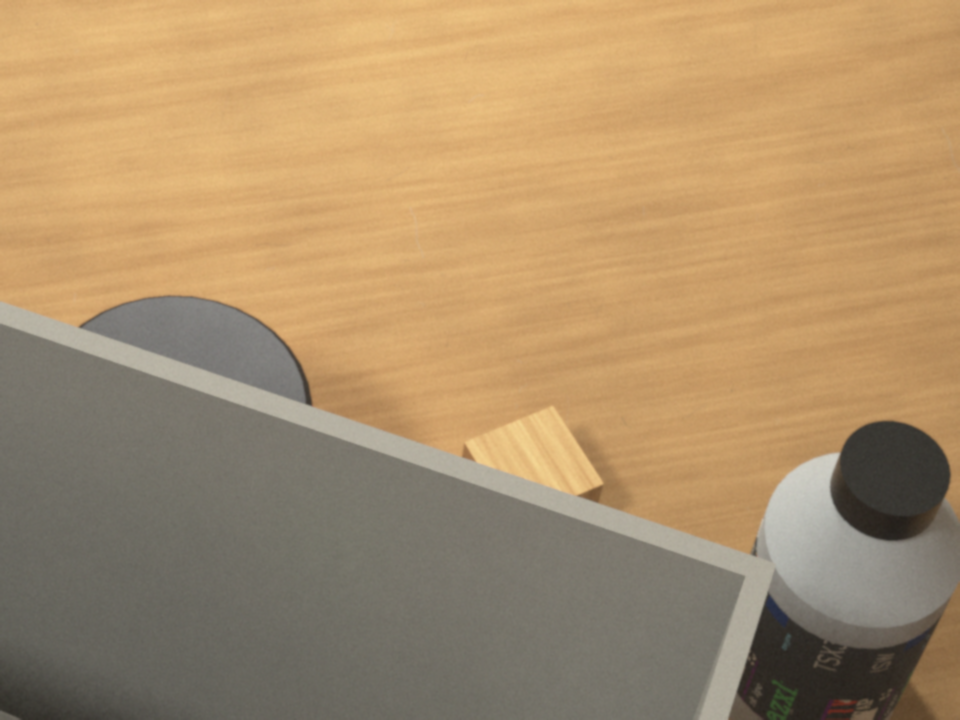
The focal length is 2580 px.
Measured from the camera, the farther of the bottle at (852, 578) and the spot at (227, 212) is the spot at (227, 212).
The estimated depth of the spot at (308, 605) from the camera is 24.5 inches.
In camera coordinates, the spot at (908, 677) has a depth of 29.4 inches.
